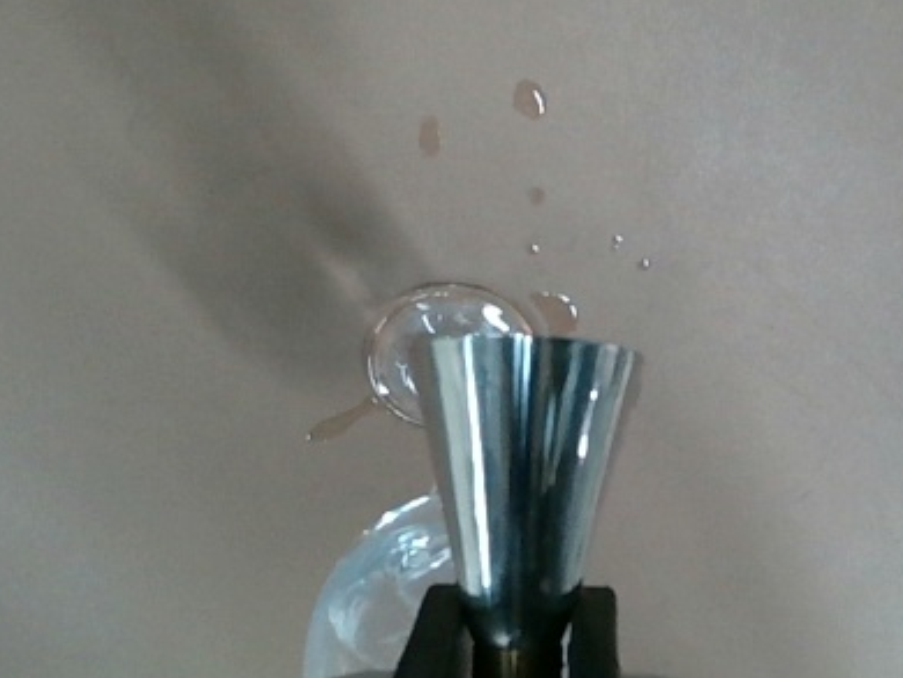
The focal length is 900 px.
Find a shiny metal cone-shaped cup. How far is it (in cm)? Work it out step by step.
Position in the image: (524, 408)
Opposite edges: (525, 336), (525, 646)
Apparent size = 646 - 336 = 310 px
Real size ≈ 4.9 cm
Distance = focal length · real size / apparent size = 900 · 4.9 / 310 = 14.2 cm
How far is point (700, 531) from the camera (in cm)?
42.8
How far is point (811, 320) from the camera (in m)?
0.37
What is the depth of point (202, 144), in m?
0.30
